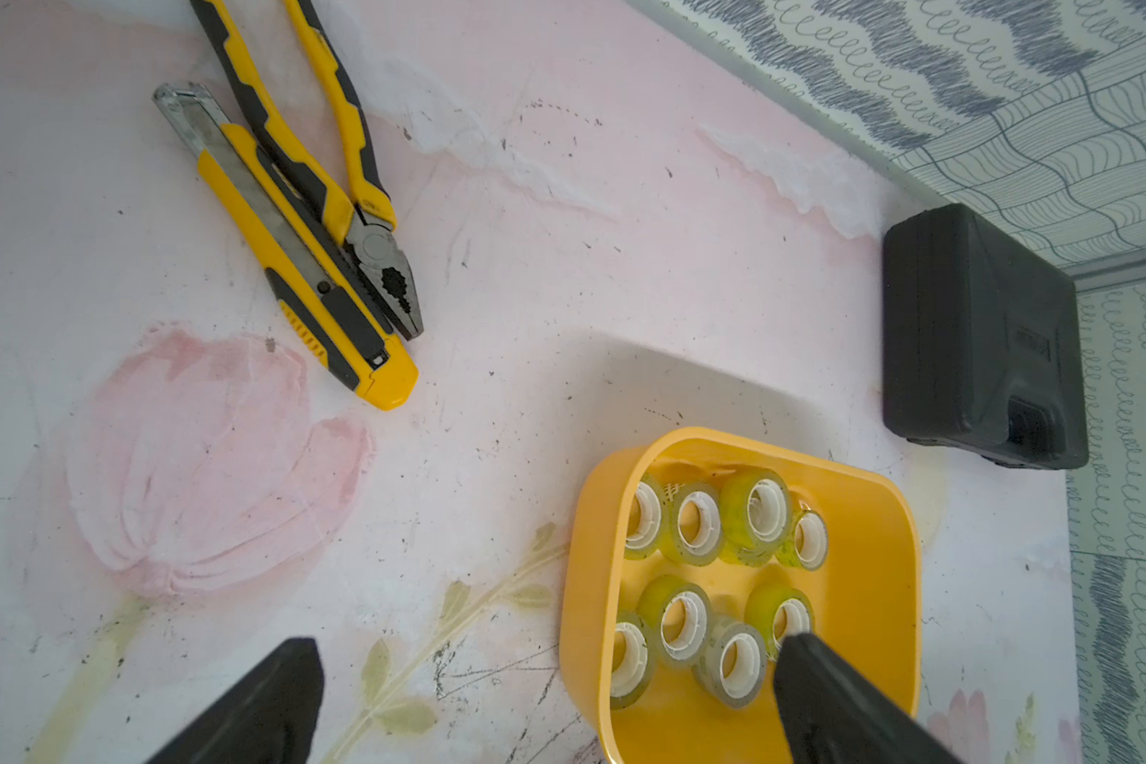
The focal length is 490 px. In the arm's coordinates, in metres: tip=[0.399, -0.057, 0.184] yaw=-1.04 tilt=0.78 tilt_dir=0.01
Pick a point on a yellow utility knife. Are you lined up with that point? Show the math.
Yellow utility knife: pixel (334, 314)
Going straight down, the gripper lands at: (403, 557)
Gap right in the picture ≈ -0.040 m
Gap up in the picture ≈ 0.104 m
Picture right, in the arm's axes = (cos(yaw), sin(yaw)) = (cos(-1.04), sin(-1.04)) = (0.506, -0.862)
Picture up, in the arm's axes = (-sin(yaw), cos(yaw)) = (0.862, 0.506)
Move = gap right × picture right + gap up × picture up = -0.040 × (0.506, -0.862) + 0.104 × (0.862, 0.506) = (0.069, 0.087) m
New position = tip + move = (0.399, -0.057) + (0.069, 0.087) = (0.468, 0.030) m
Length of the move = √(0.069² + 0.087²) = 0.111 m
Lined up (within 0.02 m)? 0.111 ≥ 0.02, so no
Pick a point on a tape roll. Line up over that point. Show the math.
Tape roll: pixel (676, 609)
Going straight down, the gripper lands at: (403, 557)
Gap right in the picture ≈ 0.170 m
Gap up in the picture ≈ -0.038 m
Picture right, in the arm's axes = (cos(yaw), sin(yaw)) = (cos(-1.04), sin(-1.04)) = (0.506, -0.862)
Picture up, in the arm's axes = (-sin(yaw), cos(yaw)) = (0.862, 0.506)
Move = gap right × picture right + gap up × picture up = 0.170 × (0.506, -0.862) + (-0.038) × (0.862, 0.506) = (0.053, -0.166) m
New position = tip + move = (0.399, -0.057) + (0.053, -0.166) = (0.452, -0.223) m
Length of the move = √(0.053² + (-0.166)²) = 0.174 m
Already lined up (within 0.02 m)? 0.174 ≥ 0.02, so no
